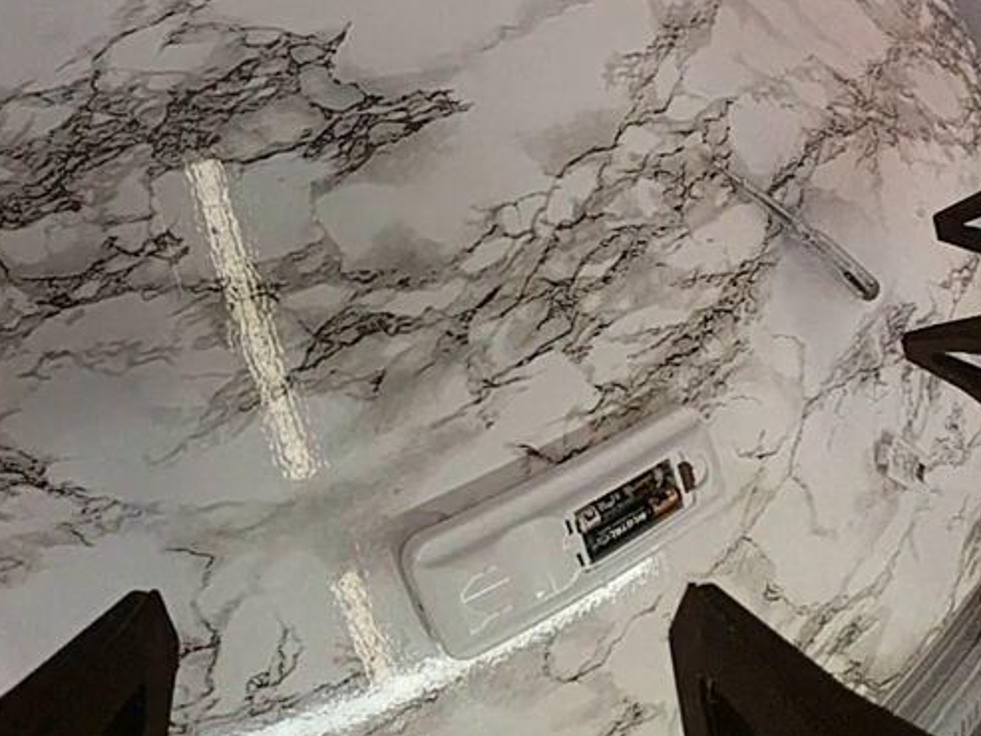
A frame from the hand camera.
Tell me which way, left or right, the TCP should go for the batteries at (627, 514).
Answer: right
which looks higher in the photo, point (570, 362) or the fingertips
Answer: point (570, 362)
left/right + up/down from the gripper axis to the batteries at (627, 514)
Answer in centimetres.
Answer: 7.6 centimetres right; 8.3 centimetres down
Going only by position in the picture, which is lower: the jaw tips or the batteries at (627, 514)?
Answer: the jaw tips
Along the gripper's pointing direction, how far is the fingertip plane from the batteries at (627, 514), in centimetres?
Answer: 11.1 centimetres
